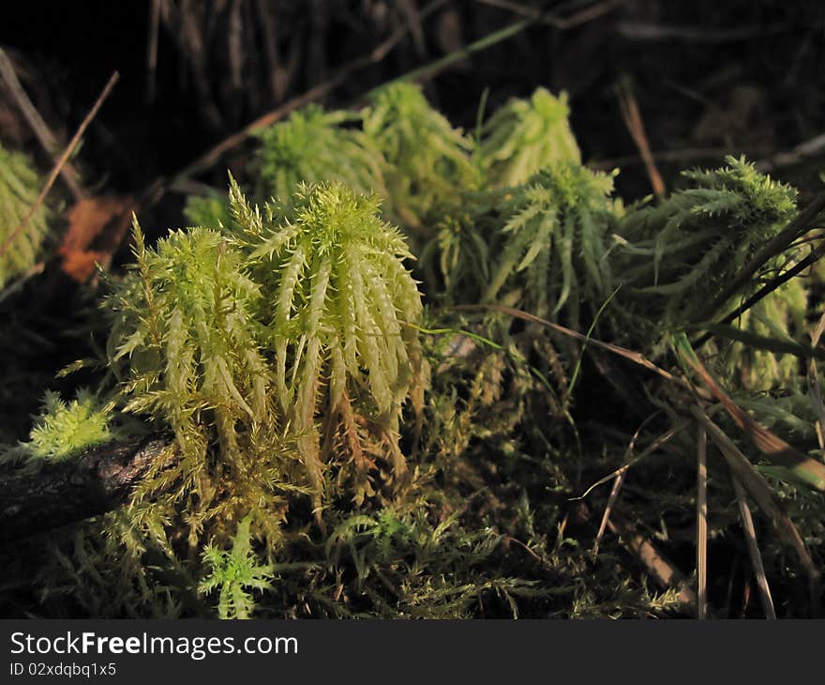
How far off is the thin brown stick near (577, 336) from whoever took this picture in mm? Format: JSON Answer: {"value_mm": 184}
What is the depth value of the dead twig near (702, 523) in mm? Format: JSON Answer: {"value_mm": 183}
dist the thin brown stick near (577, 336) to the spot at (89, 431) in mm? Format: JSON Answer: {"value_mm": 85}
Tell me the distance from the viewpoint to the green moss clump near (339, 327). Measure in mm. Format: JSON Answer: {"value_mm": 179}
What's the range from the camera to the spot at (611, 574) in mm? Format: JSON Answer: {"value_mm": 187}
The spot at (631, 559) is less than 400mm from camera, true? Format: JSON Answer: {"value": true}
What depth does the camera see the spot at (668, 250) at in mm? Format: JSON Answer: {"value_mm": 198}
